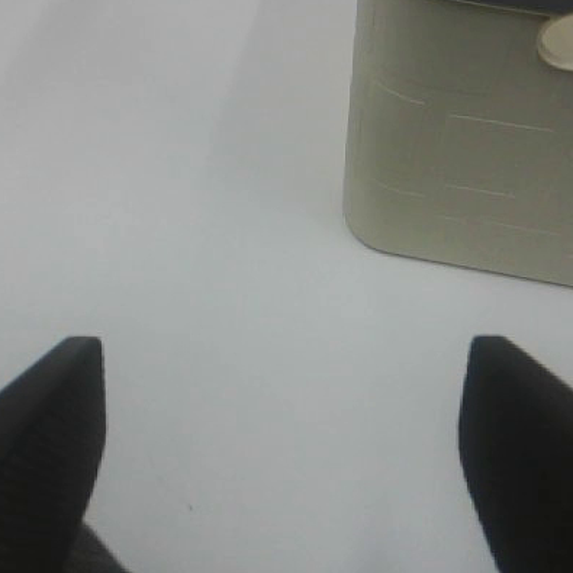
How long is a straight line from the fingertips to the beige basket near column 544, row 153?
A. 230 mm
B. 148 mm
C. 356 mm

A

